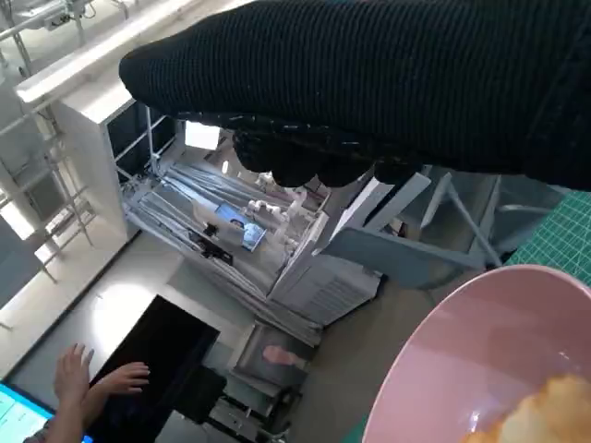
Would you say the spot at pixel (524,112) or the spot at pixel (495,336) is farther from the camera?
Answer: The spot at pixel (495,336).
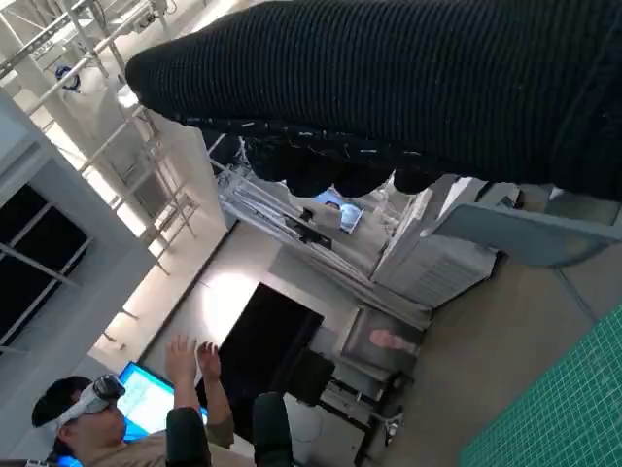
Would you say the person @ (99,431) or the spot at pixel (621,339) is farther from the camera?
Answer: The person @ (99,431).
